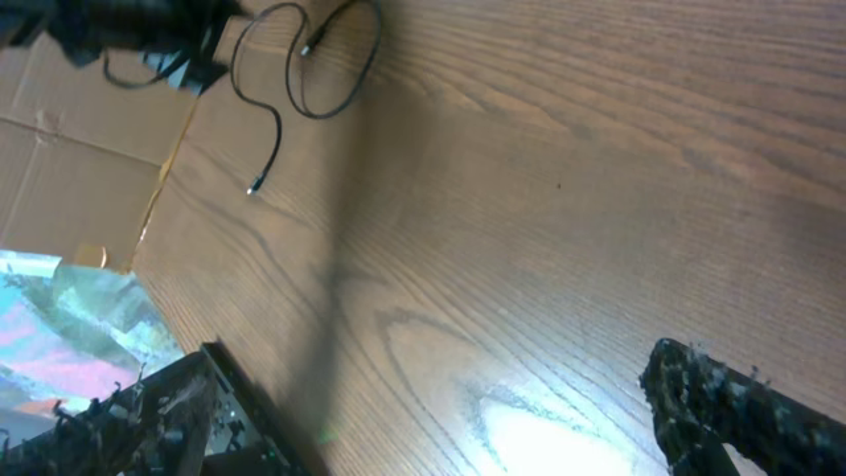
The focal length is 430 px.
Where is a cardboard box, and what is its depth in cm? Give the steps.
Position in the image: (89, 132)
Opposite edges: (28, 251), (101, 68)
Apparent size = √((101 − 28)² + (251 − 68)²) = 197 px
Physical size ≈ 31.7 cm
Distance = focal length × physical size / apparent size = 430 × 31.7 / 197 = 69.2 cm
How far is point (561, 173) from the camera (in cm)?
33.0
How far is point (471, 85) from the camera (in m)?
0.399
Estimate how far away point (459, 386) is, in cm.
34.6
